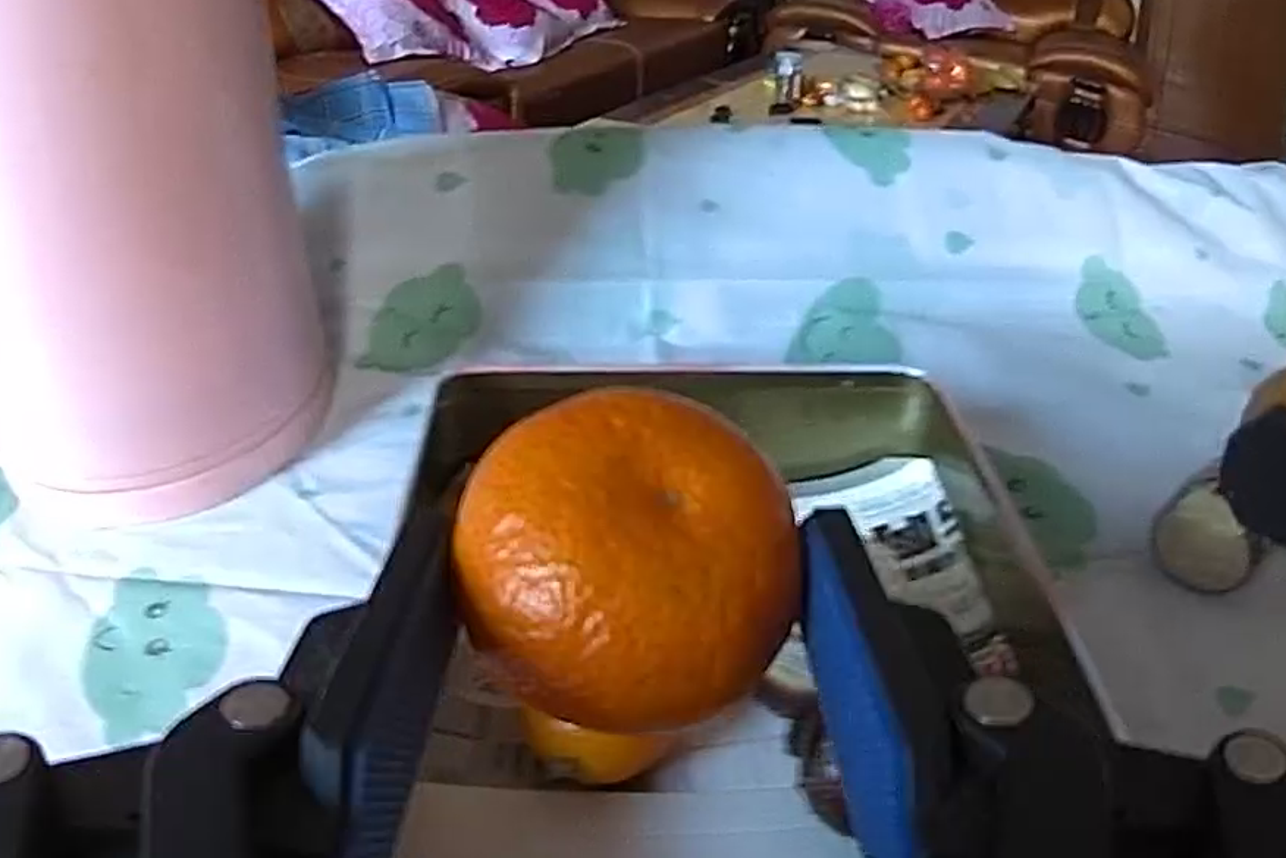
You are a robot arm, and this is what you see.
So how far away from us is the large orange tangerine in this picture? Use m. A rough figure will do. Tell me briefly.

Seen from the camera, the large orange tangerine lies at a depth of 0.10 m.

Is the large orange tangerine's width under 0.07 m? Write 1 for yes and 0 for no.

1

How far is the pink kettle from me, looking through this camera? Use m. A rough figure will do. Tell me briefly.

The distance from the camera to the pink kettle is 0.22 m.

